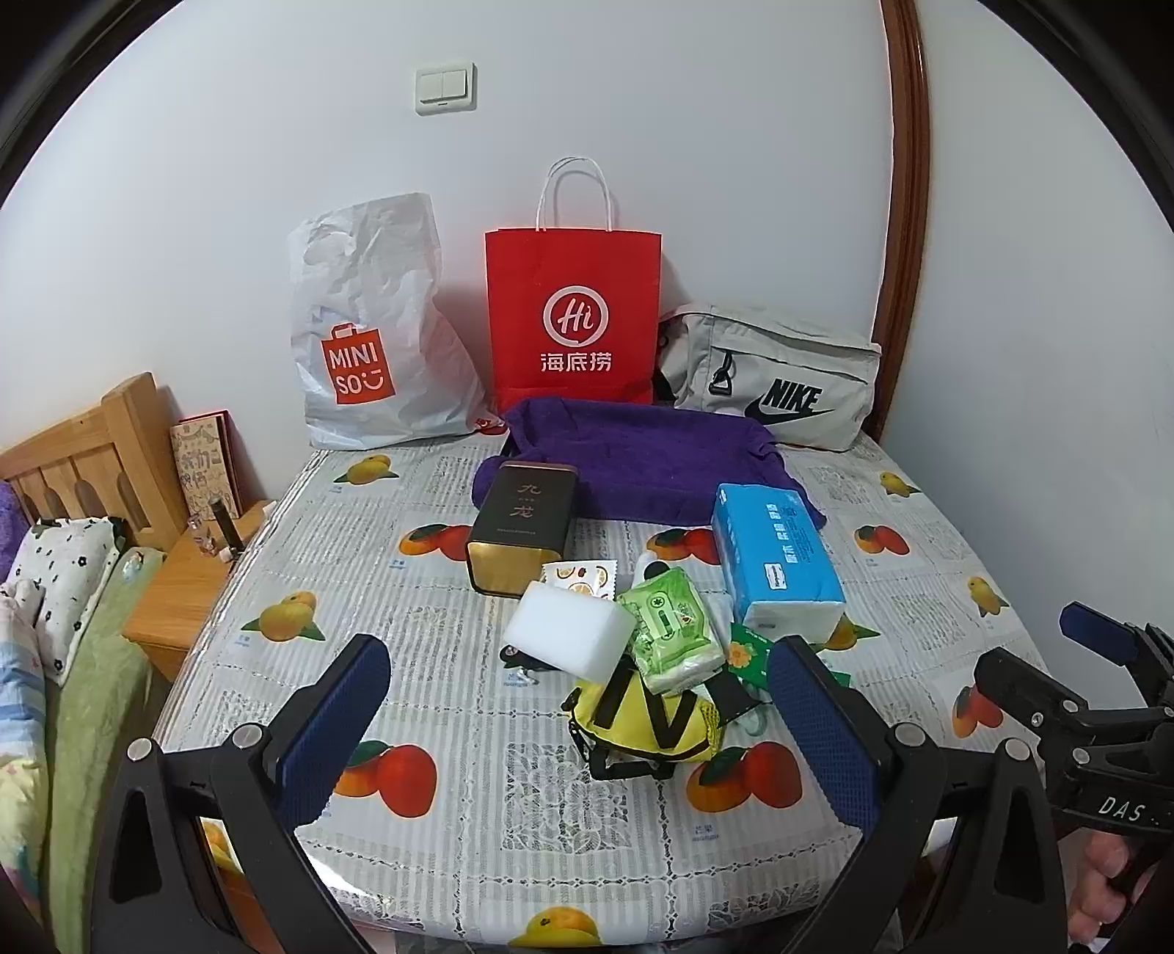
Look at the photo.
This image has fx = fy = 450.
> The grey Nike bag located at (x=805, y=379) from the green packet located at (x=674, y=647), distance? I need it in inches. No need to be exact.
19 inches
> farther from camera: the green packet located at (x=674, y=647) or the grey Nike bag located at (x=805, y=379)?
That would be the grey Nike bag.
> How wide do my fingers need to spread to hold the green packet located at (x=674, y=647)? I need it in inches. No need to be exact.
I'd estimate 2 inches.
> how far away is the white plastic bag located at (x=385, y=372) from the camera in this shot
I need it in inches. No need to be exact.
Somewhere near 19 inches.
> From where this photo was taken, how far away is the purple towel located at (x=654, y=465)? I need it in inches. No need to be exact.
Estimated at 22 inches.
